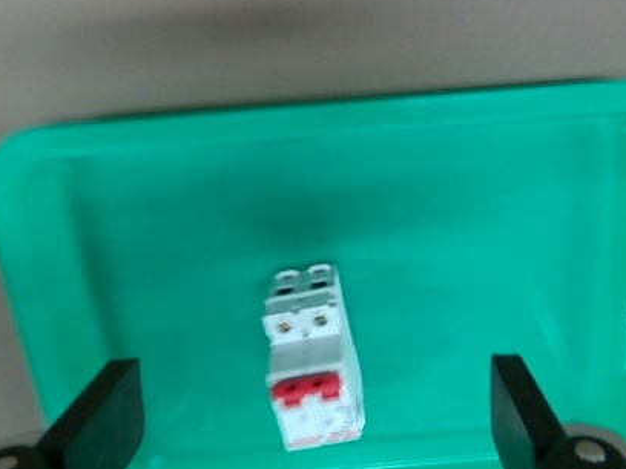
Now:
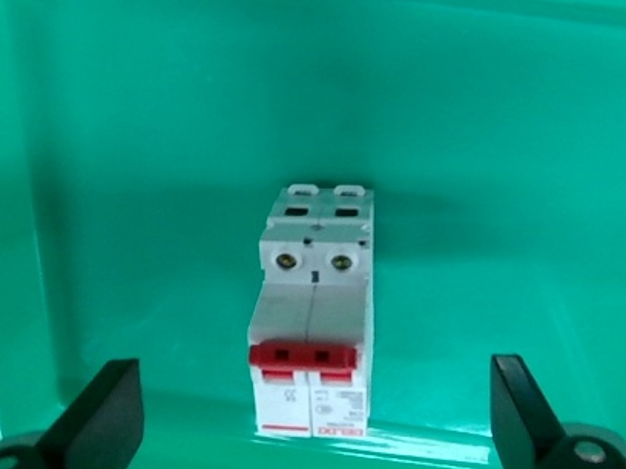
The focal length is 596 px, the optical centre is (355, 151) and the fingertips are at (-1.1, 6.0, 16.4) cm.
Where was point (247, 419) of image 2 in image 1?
[280, 454]
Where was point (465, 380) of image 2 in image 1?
[437, 389]
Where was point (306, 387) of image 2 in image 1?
[311, 409]
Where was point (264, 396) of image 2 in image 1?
[284, 422]
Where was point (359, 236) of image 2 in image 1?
[329, 299]
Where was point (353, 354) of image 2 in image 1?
[337, 377]
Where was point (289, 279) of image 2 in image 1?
[287, 339]
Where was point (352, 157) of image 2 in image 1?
[318, 245]
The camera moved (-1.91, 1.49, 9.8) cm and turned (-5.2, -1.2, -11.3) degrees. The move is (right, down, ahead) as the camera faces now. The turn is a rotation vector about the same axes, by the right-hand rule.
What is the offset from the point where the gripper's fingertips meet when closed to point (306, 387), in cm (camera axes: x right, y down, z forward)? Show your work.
Same point in image 1: (311, 409)
Lens distortion: small
With the camera's turn undone = (311, 409) rotated by (5.2, 1.2, 11.3) degrees = (282, 335)
Parallax in y = 335 - 387 = -52 px
Pixels from centre = 335 - 151 = 184 px
Depth = (focal length * move down - pixels from centre * move ahead) / parallax = (596 * 1.49 - 184 * 9.8) / (-52) = (888.04 - 1803.2) / (-52) = -915.16 / (-52) = 17.6 cm
Right of the camera = (x - centre x) * depth / focal length = (306 - 355) * 17.6 / 596 = -1.4 cm
Down from the camera = (y - centre y) * depth / focal length = (387 - 151) * 17.6 / 596 = 7.0 cm
From the fingertips = (right, down, depth) - fingertips = (-1.4, 7.0, 17.6) - (-1.1, 6.0, 16.4) = (-0.3, 1.0, 1.2) cm
Between the fingers? maybe
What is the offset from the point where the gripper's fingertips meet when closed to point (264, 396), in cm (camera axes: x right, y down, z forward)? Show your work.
Same point in image 1: (284, 422)
Lens distortion: small
With the camera's turn undone = (284, 422) rotated by (5.2, 1.2, 11.3) degrees = (254, 342)
Parallax in y = 342 - 396 = -54 px
Pixels from centre = 342 - 151 = 191 px
Depth = (focal length * move down - pixels from centre * move ahead) / parallax = (596 * 1.49 - 191 * 9.8) / (-54) = (888.04 - 1871.8) / (-54) = -983.76 / (-54) = 18.2 cm
Right of the camera = (x - centre x) * depth / focal length = (264 - 355) * 18.2 / 596 = -2.8 cm
Down from the camera = (y - centre y) * depth / focal length = (396 - 151) * 18.2 / 596 = 7.5 cm
From the fingertips = (right, down, depth) - fingertips = (-2.8, 7.5, 18.2) - (-1.1, 6.0, 16.4) = (-1.7, 1.5, 1.8) cm
Between the fingers? no
